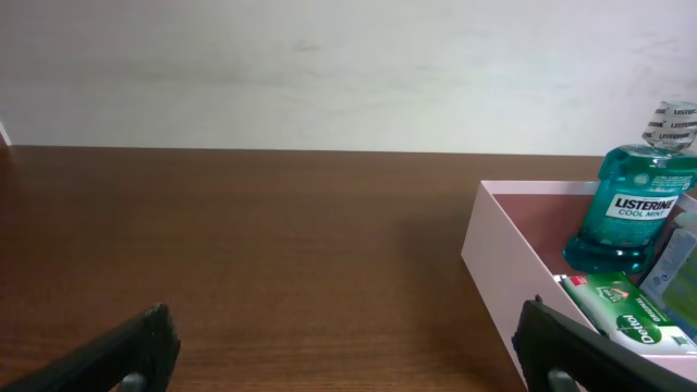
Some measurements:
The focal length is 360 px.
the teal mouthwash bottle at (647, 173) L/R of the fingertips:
right
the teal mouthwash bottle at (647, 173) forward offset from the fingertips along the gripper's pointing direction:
213mm
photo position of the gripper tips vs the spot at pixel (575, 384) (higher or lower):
higher
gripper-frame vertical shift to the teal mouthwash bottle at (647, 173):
down by 44mm
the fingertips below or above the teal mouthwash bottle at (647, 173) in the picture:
below
